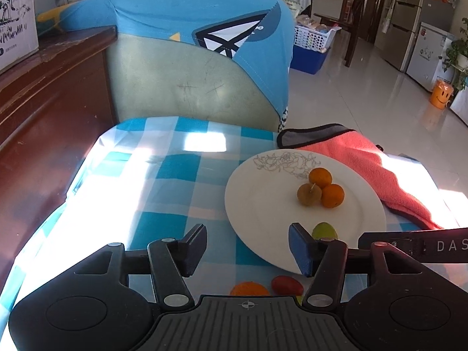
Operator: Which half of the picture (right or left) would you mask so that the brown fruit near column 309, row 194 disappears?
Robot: right
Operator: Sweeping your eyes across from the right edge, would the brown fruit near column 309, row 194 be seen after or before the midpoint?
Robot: before
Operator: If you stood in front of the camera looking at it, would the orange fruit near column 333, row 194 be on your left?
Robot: yes
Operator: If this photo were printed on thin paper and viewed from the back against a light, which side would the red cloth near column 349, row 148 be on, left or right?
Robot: left
